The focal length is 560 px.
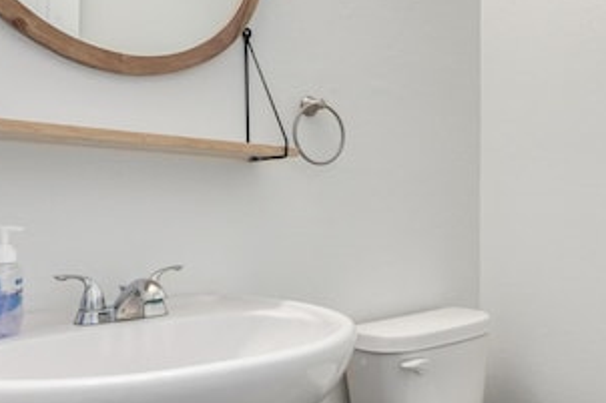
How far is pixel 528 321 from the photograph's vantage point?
158 centimetres

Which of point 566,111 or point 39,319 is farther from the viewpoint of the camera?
point 566,111

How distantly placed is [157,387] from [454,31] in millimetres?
1397

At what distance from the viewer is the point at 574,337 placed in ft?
4.78

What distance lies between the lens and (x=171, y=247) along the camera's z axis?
46.7 inches

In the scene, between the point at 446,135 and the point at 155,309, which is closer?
the point at 155,309

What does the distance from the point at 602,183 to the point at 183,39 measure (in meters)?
1.09

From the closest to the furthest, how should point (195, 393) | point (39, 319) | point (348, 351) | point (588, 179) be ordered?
point (195, 393), point (348, 351), point (39, 319), point (588, 179)

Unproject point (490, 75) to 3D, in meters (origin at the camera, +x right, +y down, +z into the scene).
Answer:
(0.60, -0.40, 1.71)

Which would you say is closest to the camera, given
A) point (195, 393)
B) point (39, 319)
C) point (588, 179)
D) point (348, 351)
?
point (195, 393)

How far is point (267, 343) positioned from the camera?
99 cm

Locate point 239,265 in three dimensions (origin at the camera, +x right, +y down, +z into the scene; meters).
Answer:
(-0.12, 0.14, 1.26)

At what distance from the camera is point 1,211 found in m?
1.04

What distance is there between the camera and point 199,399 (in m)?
0.66

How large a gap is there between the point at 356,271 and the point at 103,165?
2.06ft

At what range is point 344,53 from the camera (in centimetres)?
143

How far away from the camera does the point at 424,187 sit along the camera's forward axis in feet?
5.16

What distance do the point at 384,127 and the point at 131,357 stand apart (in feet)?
2.77

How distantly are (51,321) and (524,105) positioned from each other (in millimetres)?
1312

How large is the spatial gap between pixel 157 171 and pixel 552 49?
44.3 inches

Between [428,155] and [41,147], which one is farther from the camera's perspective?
[428,155]

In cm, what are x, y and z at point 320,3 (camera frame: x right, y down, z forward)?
(5, -48, 139)

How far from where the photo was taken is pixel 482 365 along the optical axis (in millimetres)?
1407
